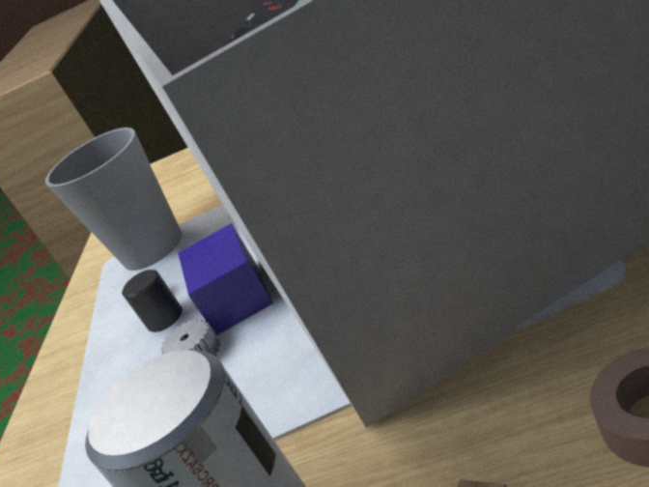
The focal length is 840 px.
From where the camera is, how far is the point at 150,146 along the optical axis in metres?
1.90

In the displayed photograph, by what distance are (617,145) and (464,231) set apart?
0.319ft

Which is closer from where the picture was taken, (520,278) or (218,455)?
(218,455)

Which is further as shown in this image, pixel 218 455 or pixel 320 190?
pixel 320 190

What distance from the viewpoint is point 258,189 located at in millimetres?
391

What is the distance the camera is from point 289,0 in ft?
2.04

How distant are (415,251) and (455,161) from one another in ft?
0.17

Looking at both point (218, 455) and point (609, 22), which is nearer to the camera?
point (218, 455)

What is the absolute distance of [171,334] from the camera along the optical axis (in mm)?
596

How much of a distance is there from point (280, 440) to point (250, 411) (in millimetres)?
129

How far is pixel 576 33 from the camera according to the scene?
0.41m

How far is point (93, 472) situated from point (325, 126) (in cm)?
29.0

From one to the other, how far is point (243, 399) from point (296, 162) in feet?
0.36

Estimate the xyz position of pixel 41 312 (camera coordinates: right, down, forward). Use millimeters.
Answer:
(-863, 210, 2582)

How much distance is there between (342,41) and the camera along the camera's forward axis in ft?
1.24

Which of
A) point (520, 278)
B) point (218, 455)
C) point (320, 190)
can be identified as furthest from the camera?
point (520, 278)

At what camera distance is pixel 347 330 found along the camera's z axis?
437 mm

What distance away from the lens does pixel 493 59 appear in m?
0.40

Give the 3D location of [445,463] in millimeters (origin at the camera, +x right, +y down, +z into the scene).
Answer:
(61, 110, 420)

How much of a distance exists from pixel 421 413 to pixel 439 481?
0.05 meters

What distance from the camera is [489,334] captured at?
1.537ft

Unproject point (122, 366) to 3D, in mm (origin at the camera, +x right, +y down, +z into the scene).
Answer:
(-150, 91, 626)

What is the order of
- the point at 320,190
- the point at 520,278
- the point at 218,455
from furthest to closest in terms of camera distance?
the point at 520,278 > the point at 320,190 > the point at 218,455
